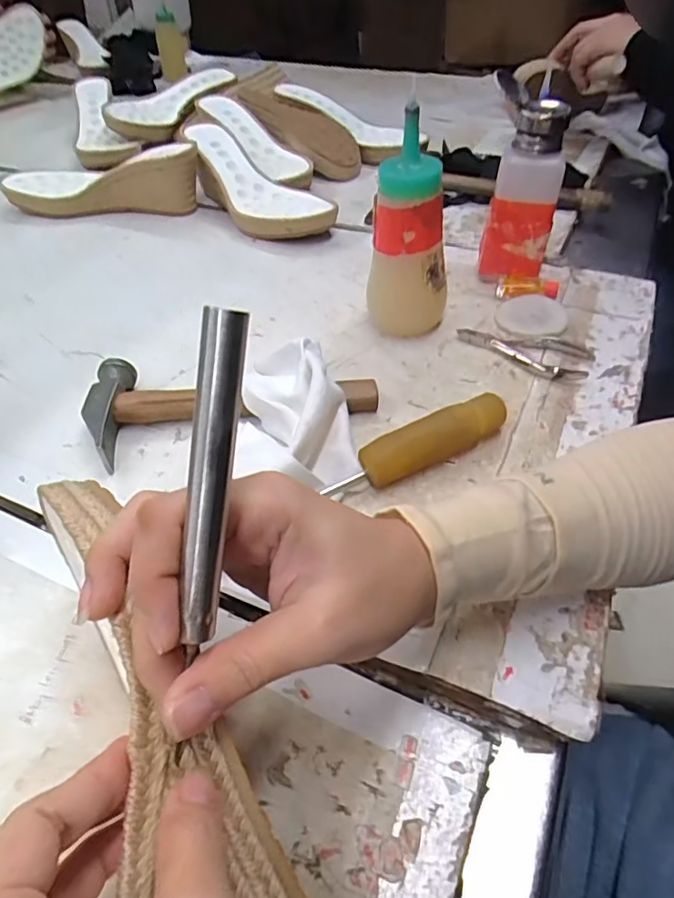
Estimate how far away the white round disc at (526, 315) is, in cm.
46.7
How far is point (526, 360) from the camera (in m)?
0.43
